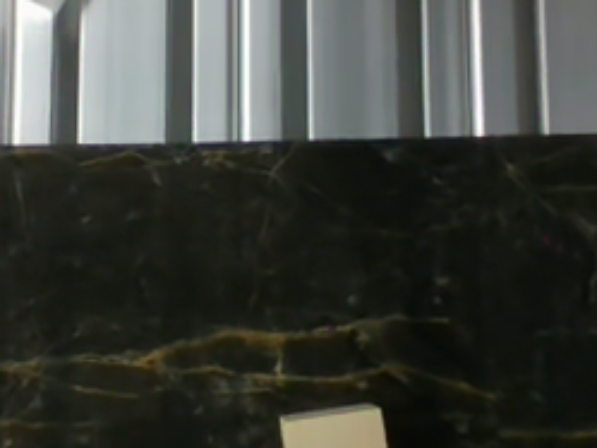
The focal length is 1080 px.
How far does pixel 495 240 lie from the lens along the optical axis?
0.370 m

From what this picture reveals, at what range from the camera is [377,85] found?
0.376m

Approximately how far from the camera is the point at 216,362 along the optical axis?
0.360 meters

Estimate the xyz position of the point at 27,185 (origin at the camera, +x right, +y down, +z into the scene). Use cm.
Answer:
(-9.3, -1.3, 36.4)

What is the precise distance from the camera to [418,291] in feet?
1.203

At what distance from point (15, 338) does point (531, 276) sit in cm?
17.3

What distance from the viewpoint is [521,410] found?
364mm

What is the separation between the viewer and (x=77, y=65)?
371 millimetres

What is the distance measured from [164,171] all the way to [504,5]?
0.132m

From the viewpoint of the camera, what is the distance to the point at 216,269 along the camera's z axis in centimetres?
36.4

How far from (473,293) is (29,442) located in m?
0.155

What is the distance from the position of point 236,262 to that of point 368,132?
0.064 m

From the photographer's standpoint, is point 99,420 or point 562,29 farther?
point 562,29

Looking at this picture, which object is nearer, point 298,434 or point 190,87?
point 298,434

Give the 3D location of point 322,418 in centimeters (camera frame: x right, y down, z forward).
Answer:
(0.7, 6.0, 33.8)

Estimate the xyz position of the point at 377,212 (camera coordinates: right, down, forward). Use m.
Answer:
(0.027, -0.004, 0.369)

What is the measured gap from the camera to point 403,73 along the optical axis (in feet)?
1.237

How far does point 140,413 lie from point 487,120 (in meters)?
0.154

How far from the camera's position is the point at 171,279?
36.3 cm

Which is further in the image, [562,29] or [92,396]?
[562,29]

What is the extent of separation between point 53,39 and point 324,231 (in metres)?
0.116
